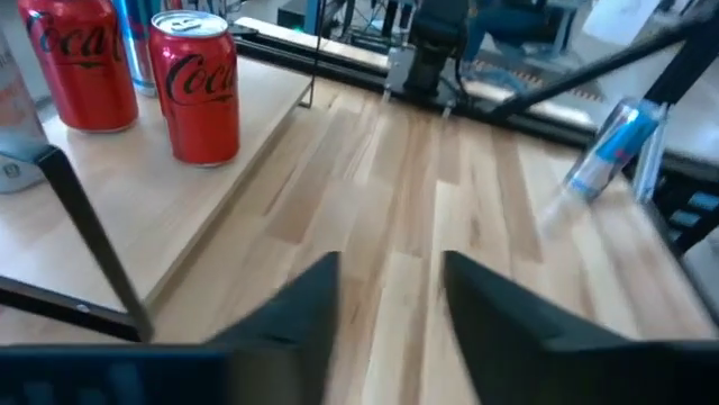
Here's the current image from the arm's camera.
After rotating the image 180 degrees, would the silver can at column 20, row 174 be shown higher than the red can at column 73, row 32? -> yes
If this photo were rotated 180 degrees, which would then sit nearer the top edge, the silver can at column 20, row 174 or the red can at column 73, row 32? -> the silver can
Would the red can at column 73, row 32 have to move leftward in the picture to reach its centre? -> no
